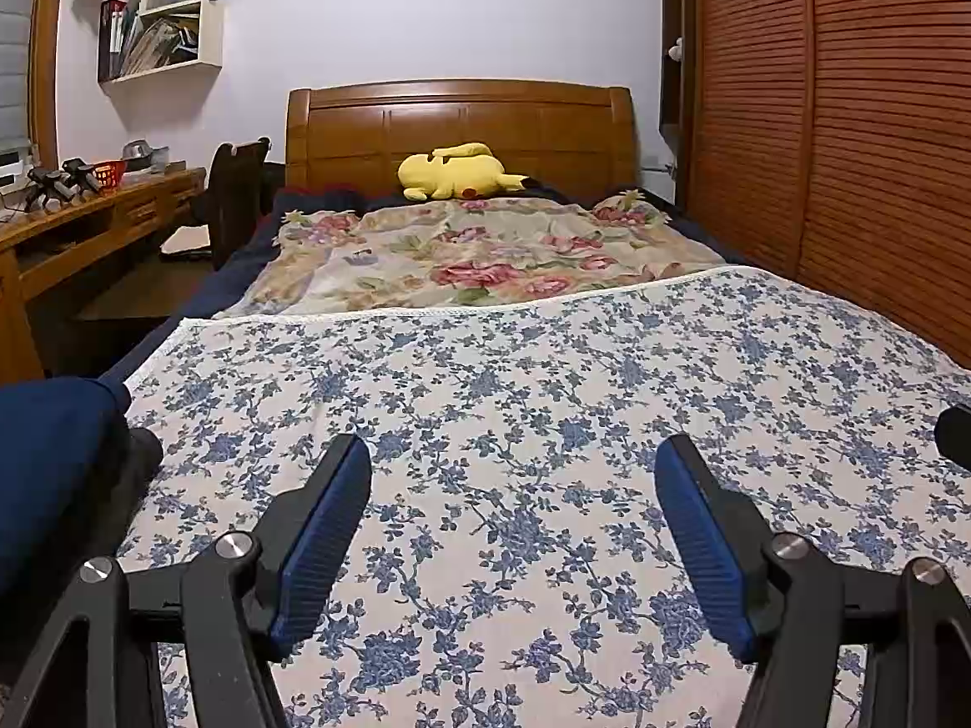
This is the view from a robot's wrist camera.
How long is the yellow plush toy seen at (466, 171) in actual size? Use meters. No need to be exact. Roughly 0.37 m at its longest.
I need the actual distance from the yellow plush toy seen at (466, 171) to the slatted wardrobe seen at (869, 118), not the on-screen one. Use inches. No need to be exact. ~52 in
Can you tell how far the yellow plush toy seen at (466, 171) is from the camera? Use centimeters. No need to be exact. 179 cm.
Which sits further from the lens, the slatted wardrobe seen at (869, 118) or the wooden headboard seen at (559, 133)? It would be the wooden headboard.
